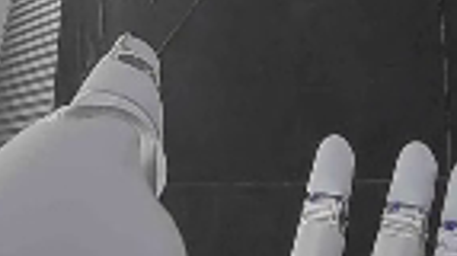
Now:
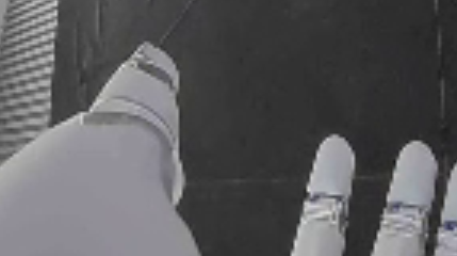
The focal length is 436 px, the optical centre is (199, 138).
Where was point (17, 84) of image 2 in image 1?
[21, 84]
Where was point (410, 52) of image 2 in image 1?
[414, 57]
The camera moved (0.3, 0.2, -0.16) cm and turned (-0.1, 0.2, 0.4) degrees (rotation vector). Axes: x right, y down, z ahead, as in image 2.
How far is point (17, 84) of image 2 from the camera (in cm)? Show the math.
In image 1: (21, 84)
Lens distortion: too large to triangulate
Depth ≈ 165.5 cm
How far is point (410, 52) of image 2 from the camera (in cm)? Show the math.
In image 1: (414, 57)
Lens distortion: too large to triangulate
Depth ≈ 73.3 cm
